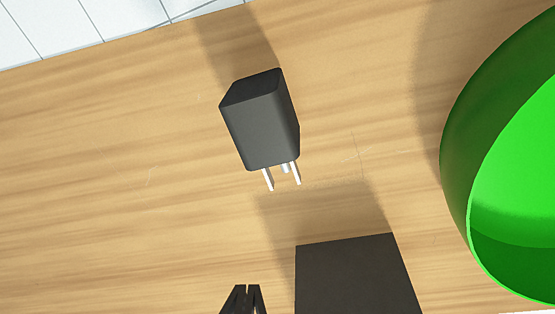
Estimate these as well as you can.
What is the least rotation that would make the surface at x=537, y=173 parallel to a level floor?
~0°
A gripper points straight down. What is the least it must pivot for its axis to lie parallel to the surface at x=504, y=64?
~7°
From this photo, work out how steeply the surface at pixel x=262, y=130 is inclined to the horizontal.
~0°
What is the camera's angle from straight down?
~31°
